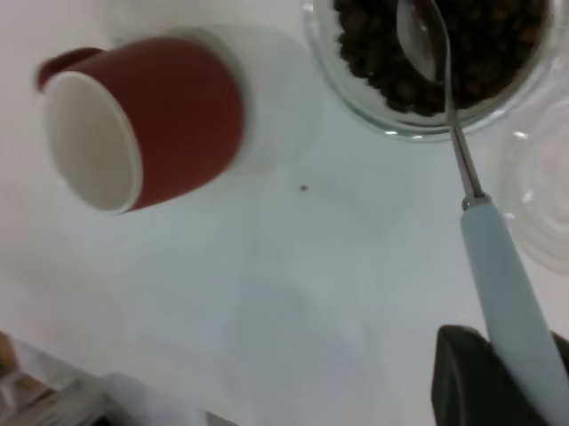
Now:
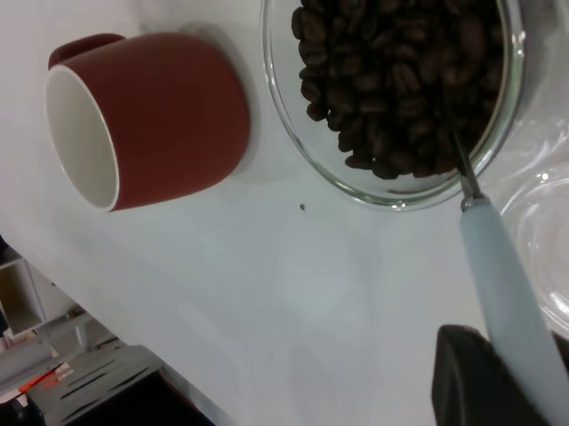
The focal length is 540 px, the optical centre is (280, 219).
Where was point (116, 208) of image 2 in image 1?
[131, 207]
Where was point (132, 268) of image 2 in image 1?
[105, 291]
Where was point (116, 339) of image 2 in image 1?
[51, 393]
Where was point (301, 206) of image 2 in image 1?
[303, 188]
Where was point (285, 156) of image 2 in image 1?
[284, 143]
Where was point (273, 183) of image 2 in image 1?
[271, 172]
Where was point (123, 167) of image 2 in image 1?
[147, 162]
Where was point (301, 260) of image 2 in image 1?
[305, 241]
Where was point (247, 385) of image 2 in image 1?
[248, 383]
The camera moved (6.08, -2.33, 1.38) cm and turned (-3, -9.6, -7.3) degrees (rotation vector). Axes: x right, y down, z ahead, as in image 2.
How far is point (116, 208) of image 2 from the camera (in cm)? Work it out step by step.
Same point in image 1: (131, 207)
Lens distortion: small
With the camera's turn undone = (131, 207) rotated by (3, 9.6, 7.3) degrees = (229, 167)
Disparity in x = 229 - 116 = 113 px
Pixels from centre = 229 - 280 = -51 px
Depth = (focal length × move right - pixels from centre × move ahead) / disparity = (540 × 6.08 - (-51) × 1.38) / 113 = (3283.2 - (-70.38)) / 113 = 3353.58 / 113 = 29.7 cm
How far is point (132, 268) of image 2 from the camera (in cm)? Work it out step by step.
Same point in image 1: (105, 291)
Lens distortion: small
With the camera's turn undone = (105, 291) rotated by (3, 9.6, 7.3) degrees = (196, 244)
Disparity in x = 196 - 132 = 64 px
Pixels from centre = 196 - 280 = -84 px
Depth = (focal length × move right - pixels from centre × move ahead) / disparity = (540 × 6.08 - (-84) × 1.38) / 64 = (3283.2 - (-115.92)) / 64 = 3399.12 / 64 = 53.1 cm
